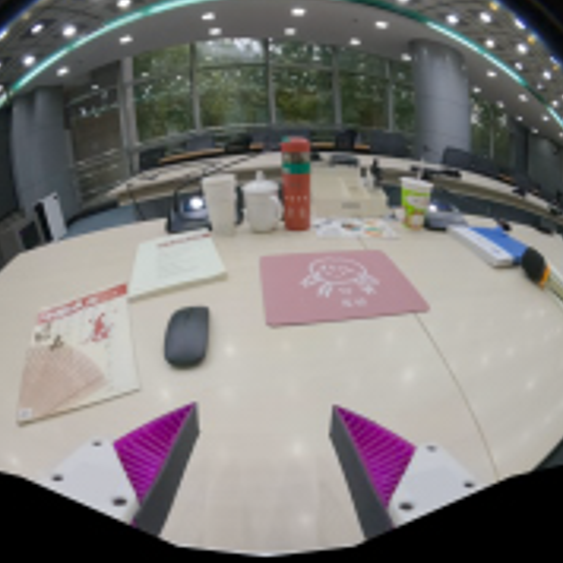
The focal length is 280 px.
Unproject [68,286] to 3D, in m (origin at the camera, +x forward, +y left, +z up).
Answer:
(0.498, 0.489, 0.001)

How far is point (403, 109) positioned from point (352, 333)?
644.2cm

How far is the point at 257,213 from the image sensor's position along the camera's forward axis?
632 millimetres

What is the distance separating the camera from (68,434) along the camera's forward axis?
0.677ft

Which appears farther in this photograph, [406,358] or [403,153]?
[403,153]

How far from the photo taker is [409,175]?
1726mm

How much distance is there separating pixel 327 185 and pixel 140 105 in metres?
5.218

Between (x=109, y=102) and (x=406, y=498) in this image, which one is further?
(x=109, y=102)

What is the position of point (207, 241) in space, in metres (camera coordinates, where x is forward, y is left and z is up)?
(0.608, 0.167, 0.092)

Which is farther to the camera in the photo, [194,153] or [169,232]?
[194,153]

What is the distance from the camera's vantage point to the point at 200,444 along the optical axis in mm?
225

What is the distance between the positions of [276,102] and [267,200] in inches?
199.01

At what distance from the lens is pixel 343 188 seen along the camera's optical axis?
0.777 metres

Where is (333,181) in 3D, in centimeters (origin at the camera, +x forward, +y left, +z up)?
(78.7, -15.8, 30.1)

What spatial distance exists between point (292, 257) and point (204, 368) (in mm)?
301

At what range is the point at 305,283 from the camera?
1.525 feet

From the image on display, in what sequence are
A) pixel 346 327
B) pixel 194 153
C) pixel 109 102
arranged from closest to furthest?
pixel 346 327 < pixel 194 153 < pixel 109 102

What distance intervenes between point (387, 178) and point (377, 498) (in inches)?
79.01

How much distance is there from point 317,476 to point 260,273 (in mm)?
358

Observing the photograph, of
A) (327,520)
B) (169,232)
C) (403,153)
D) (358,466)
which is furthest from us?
(403,153)

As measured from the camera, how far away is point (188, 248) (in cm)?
58.1

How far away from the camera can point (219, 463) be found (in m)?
0.208

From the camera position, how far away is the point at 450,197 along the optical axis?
217.6cm
